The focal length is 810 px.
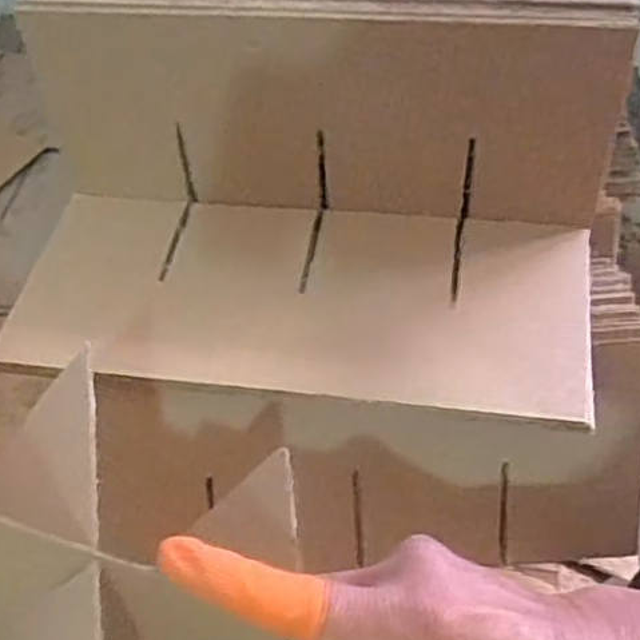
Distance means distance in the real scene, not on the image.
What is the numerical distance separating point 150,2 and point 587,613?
0.36 metres

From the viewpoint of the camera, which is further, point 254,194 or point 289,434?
point 254,194

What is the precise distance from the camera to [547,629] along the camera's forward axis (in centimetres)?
27.3

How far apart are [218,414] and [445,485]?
0.446 feet

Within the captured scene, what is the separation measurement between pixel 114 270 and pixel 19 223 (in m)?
0.27

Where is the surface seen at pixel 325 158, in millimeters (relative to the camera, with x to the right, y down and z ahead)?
(3, -92, 473)

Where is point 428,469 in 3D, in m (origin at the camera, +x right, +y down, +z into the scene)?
(0.061, 0.086, 0.458)

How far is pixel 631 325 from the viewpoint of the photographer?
1.456ft

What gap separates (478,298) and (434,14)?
0.14 meters

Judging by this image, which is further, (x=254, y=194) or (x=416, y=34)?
(x=254, y=194)

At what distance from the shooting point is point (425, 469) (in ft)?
1.50

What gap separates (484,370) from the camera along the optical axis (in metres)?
0.41

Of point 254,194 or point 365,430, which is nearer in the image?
point 365,430

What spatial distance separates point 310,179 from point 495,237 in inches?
4.44

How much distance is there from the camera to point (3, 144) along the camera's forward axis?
76.2cm

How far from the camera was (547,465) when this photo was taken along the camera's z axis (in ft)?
1.50

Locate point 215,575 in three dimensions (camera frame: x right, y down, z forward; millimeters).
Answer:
(-33, 81, 252)

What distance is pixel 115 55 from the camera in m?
0.46

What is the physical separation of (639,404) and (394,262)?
0.15 m

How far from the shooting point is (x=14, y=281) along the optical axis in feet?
2.17

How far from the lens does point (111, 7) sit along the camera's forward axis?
1.429 ft
